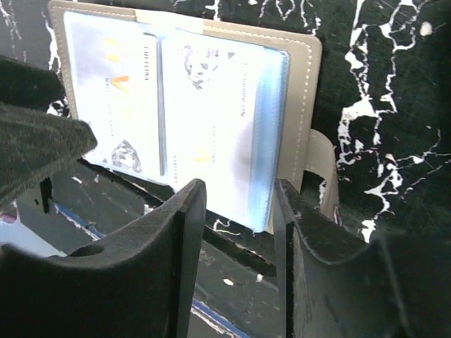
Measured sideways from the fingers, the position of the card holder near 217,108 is 0.010 metres left.
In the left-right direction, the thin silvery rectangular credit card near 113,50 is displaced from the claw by 0.067 metres left.
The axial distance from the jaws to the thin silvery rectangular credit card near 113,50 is 0.078 metres.
